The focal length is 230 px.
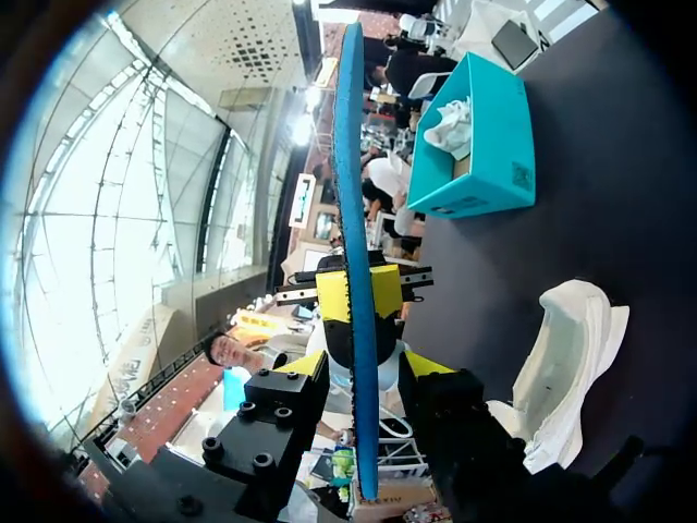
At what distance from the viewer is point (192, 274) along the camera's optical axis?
4.57 meters

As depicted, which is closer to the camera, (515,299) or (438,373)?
(438,373)

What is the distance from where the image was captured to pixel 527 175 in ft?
0.95

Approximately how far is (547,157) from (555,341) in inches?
11.70

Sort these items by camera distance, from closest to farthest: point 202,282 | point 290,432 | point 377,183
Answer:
point 290,432 < point 377,183 < point 202,282

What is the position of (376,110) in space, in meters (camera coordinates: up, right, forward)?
(3.641, 0.270, 4.398)

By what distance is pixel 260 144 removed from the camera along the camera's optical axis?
5381 millimetres

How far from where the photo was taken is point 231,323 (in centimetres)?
527.9

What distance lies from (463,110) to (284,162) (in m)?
7.14

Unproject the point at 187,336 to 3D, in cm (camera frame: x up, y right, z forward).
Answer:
(-163.2, -424.4, 412.6)

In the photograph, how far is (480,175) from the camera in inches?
11.11

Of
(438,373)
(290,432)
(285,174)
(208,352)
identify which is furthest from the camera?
(285,174)

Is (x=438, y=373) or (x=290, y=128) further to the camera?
(x=290, y=128)

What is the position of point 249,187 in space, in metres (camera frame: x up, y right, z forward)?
(2.367, -3.381, 5.875)

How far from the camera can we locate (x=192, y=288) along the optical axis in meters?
4.52

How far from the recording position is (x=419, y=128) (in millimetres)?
607

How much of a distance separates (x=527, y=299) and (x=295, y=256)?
7.12m

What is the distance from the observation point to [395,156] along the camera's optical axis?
2203 millimetres

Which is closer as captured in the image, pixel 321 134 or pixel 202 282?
pixel 202 282

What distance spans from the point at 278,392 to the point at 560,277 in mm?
351

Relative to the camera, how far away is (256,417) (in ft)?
0.21

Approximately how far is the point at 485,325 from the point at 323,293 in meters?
0.39

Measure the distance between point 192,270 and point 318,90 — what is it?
19.051 ft
